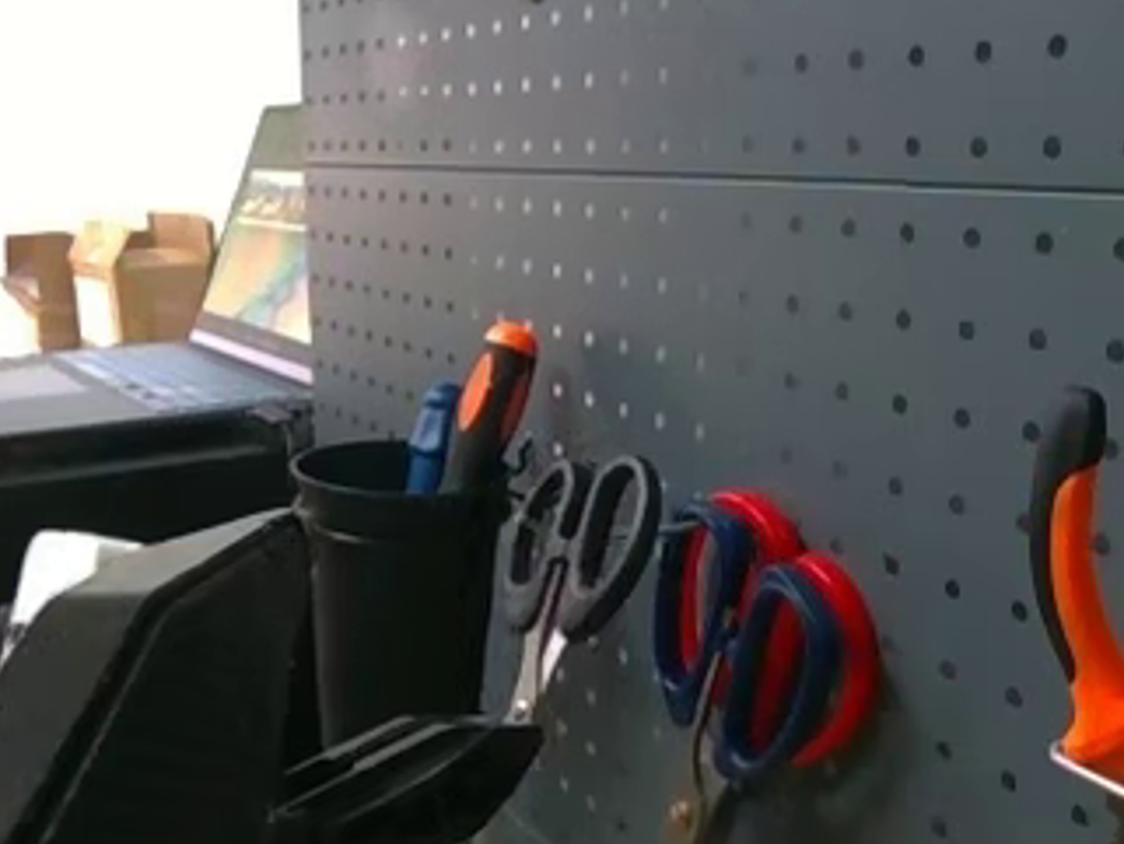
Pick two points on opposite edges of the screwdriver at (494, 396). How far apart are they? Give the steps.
Real span ~ 6.4 cm
Endpoints: (464, 488), (518, 325)
Span in the image = sqrt((518 - 464)**2 + (488 - 325)**2) = 172 px
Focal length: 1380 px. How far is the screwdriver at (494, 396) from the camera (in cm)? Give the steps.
Distance from the camera = focal length * real span / span in the image = 1380 * 6.4 / 172 = 51.3 cm
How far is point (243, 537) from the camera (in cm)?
9.2
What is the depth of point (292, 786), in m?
0.334
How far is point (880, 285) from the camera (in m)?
0.381
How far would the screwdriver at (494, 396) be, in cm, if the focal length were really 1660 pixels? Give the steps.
Distance from the camera = focal length * real span / span in the image = 1660 * 6.4 / 172 = 61.8 cm
